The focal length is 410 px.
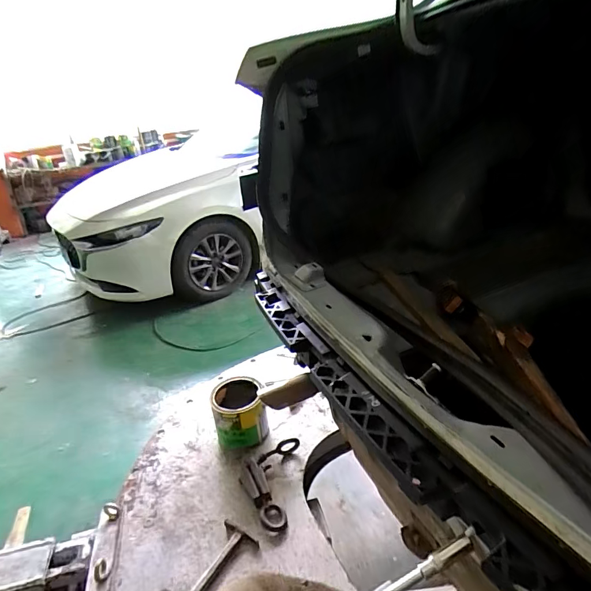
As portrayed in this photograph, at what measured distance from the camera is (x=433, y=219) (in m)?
1.14

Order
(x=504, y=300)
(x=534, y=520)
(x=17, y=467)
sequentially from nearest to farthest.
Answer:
(x=534, y=520) < (x=504, y=300) < (x=17, y=467)

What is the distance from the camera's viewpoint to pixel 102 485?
1.80 metres

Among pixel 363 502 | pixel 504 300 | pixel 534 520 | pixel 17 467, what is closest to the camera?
pixel 534 520

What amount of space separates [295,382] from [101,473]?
1404mm

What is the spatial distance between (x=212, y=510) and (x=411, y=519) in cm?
60.7

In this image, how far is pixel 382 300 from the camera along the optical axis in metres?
1.02

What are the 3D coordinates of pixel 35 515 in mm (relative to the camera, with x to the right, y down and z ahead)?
(-1068, 904, 1690)

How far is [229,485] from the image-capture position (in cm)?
112.4

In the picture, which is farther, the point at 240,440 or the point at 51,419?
the point at 51,419

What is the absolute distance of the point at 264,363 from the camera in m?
1.63

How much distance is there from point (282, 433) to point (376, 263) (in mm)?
590

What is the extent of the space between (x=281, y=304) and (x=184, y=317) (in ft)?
7.66

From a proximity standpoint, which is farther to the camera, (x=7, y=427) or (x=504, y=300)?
(x=7, y=427)

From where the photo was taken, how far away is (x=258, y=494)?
1.04 m

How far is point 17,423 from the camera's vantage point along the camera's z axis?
7.091ft

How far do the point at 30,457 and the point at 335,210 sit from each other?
1831 millimetres

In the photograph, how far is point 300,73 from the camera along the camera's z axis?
0.83 meters

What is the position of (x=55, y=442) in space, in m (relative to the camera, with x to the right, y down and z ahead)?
(-1.165, 0.716, 1.999)

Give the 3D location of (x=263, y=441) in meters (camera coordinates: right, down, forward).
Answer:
(-0.096, 0.437, 1.234)

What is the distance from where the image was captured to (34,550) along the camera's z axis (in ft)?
3.11

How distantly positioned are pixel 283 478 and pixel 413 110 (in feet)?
3.43
